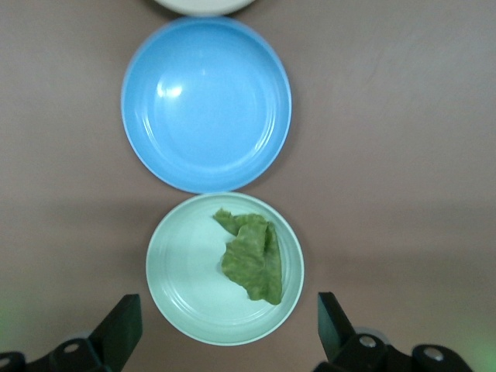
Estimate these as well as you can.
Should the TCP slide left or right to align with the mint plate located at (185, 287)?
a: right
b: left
b
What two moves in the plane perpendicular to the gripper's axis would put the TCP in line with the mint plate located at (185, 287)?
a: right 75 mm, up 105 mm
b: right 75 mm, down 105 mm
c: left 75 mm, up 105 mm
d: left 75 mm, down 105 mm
d
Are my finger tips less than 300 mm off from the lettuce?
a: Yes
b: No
a
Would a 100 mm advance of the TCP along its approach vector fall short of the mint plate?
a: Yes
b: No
a
